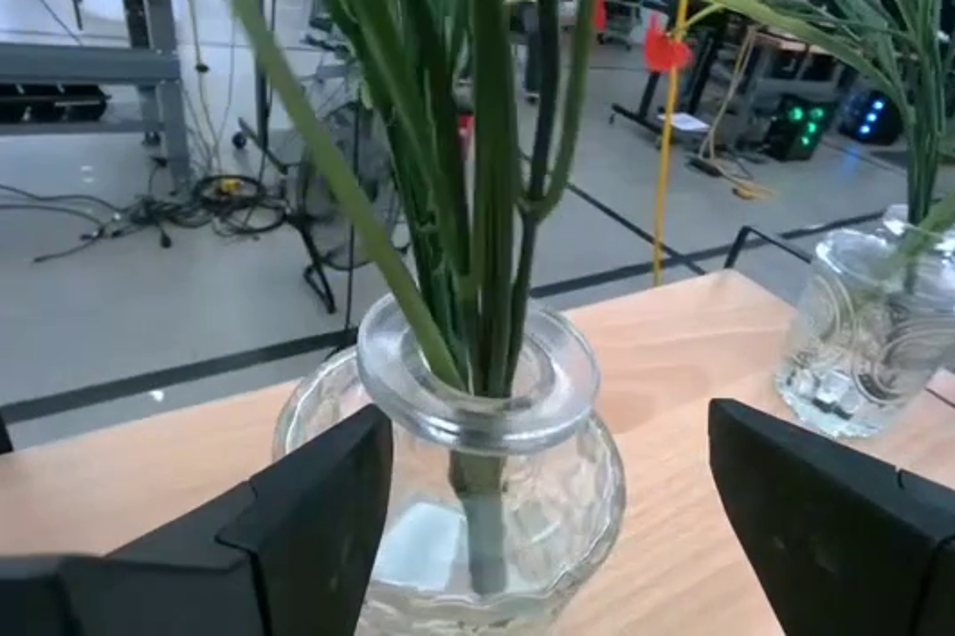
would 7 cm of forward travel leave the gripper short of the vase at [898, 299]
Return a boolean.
True
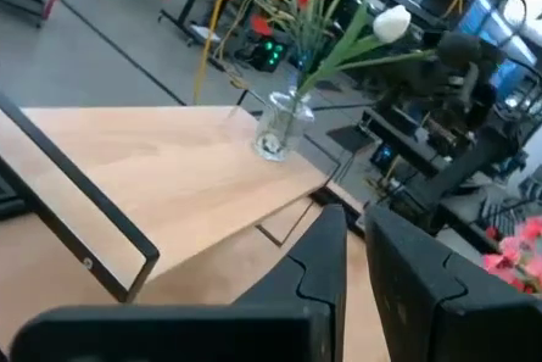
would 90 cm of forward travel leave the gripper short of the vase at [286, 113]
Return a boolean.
False
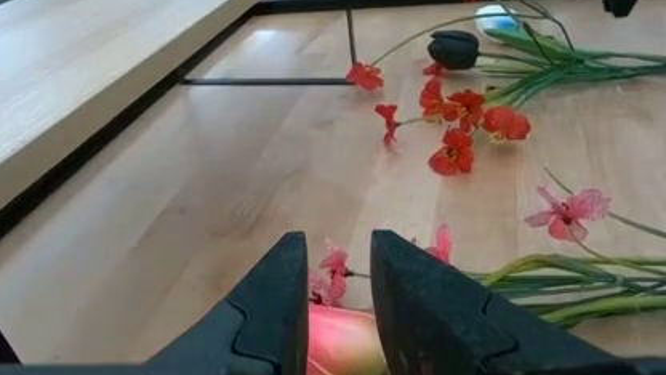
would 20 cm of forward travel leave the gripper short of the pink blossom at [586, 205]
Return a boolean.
False
